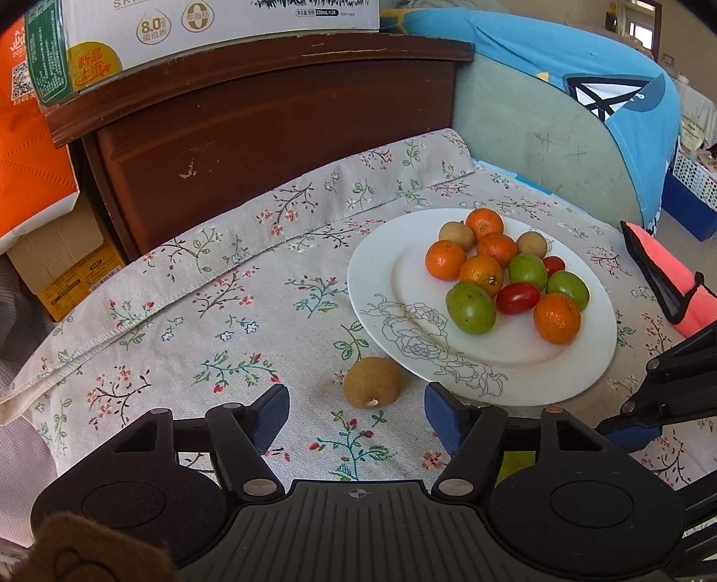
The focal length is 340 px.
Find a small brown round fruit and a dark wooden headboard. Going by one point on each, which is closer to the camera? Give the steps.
Small brown round fruit: at (374, 383), depth: about 16.4 cm
Dark wooden headboard: at (183, 138), depth: about 21.3 cm
Compare the depths: 16.4 < 21.3
Closer: small brown round fruit
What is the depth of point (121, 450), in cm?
6.7
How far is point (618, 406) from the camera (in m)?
0.162
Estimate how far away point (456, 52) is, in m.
0.326
